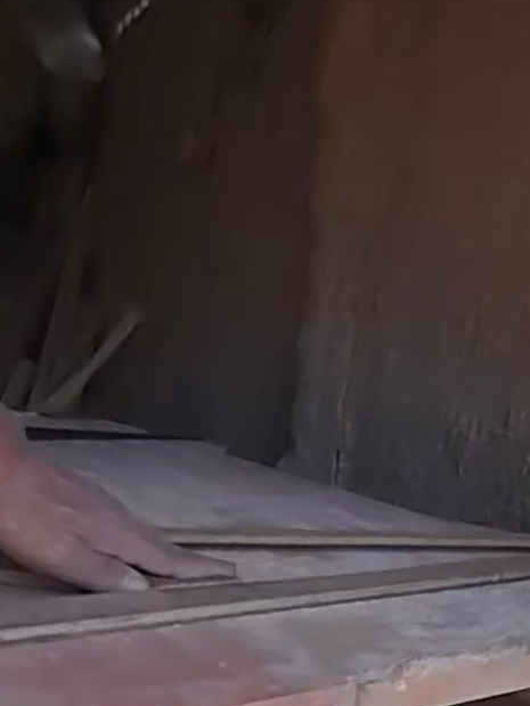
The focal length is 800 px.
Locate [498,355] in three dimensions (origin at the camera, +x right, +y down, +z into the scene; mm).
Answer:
(358, 5, 1213)

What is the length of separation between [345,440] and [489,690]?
107.3cm

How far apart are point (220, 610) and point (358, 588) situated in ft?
0.357

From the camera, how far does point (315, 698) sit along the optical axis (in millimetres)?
373

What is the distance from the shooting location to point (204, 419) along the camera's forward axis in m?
2.128

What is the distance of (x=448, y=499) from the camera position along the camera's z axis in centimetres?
118.2

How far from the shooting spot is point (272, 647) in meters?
0.428

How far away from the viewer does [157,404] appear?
2171mm

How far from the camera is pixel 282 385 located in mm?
2011

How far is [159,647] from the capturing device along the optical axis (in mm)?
434

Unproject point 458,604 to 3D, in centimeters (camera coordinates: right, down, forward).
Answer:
(13.4, 17.4, 52.6)

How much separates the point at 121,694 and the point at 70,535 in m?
0.136

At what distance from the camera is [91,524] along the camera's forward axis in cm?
49.7

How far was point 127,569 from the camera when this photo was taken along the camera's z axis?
1.670 ft

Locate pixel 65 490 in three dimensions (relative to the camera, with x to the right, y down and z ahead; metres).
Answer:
(-0.119, 0.084, 0.492)
